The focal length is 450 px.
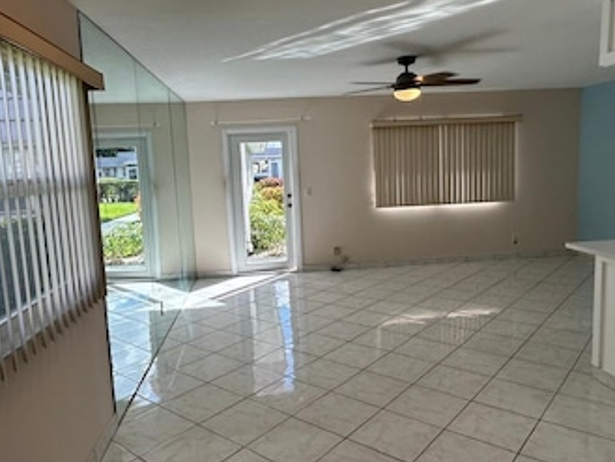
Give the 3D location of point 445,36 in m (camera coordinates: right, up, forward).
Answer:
(0.96, 1.36, 3.15)

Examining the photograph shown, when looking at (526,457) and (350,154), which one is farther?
(350,154)

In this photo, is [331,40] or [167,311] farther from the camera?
[167,311]

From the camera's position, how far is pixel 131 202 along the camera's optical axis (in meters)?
3.82

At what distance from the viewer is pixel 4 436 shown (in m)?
1.52

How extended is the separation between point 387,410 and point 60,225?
1.97 meters

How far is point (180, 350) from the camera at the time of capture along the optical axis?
11.9 feet

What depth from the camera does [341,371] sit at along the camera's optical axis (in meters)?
3.12

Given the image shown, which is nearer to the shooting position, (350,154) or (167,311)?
(167,311)

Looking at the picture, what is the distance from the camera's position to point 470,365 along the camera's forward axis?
3127 mm

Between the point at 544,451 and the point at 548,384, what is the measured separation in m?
0.75

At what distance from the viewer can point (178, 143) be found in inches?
206

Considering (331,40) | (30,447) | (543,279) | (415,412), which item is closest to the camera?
(30,447)

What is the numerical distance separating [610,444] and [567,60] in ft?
11.0

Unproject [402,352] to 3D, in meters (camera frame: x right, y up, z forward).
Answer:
(0.70, -0.90, 3.38)

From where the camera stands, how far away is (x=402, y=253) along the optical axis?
6111mm

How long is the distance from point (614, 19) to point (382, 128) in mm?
3325

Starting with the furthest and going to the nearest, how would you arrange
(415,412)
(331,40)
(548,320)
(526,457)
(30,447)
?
(548,320) → (331,40) → (415,412) → (526,457) → (30,447)

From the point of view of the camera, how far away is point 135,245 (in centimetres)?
394

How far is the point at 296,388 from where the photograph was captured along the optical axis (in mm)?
2907

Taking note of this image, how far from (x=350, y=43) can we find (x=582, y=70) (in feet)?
9.54

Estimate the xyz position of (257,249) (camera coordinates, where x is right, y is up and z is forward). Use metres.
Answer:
(-0.69, -0.24, 6.06)

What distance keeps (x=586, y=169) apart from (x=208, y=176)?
4.97m
